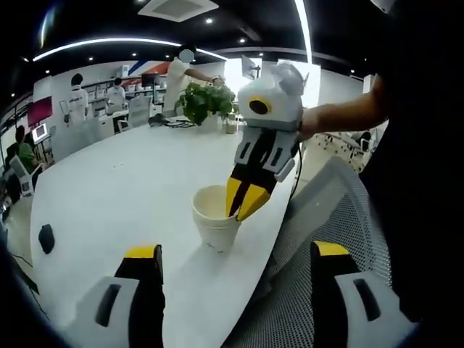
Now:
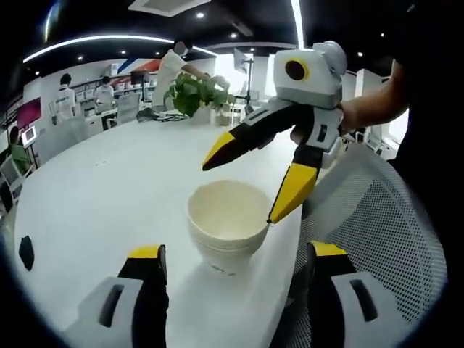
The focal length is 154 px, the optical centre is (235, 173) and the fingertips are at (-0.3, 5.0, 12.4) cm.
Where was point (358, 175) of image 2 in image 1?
[334, 184]
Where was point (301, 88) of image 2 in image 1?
[267, 119]
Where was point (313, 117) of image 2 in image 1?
[273, 142]
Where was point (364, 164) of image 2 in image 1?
[339, 175]
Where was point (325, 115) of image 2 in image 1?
[283, 139]
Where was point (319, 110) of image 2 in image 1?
[281, 134]
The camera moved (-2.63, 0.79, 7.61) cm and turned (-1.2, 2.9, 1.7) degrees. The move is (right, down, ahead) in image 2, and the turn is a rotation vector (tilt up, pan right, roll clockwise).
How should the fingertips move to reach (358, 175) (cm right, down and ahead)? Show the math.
Match in image 1: (334, 184)
Lens distortion: too large to triangulate
Depth ≈ 21.3 cm
Right of the camera ≈ 22.5 cm
Down from the camera ≈ 0.3 cm
From the fingertips = (right, down, depth) − fingertips = (22.5, 0.3, 21.3) − (-0.3, 5.0, 12.4) = (22.8, -4.7, 8.9) cm
Would the fingertips close on that exact spot? no
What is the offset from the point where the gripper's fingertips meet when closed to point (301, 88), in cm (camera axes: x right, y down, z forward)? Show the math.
Match in image 1: (267, 119)
Lens distortion: too large to triangulate
Depth ≈ 13.6 cm
Right of the camera ≈ 7.1 cm
Down from the camera ≈ -9.1 cm
From the fingertips = (right, down, depth) − fingertips = (7.1, -9.1, 13.6) − (-0.3, 5.0, 12.4) = (7.4, -14.1, 1.2) cm
Would the fingertips close on that exact spot? no
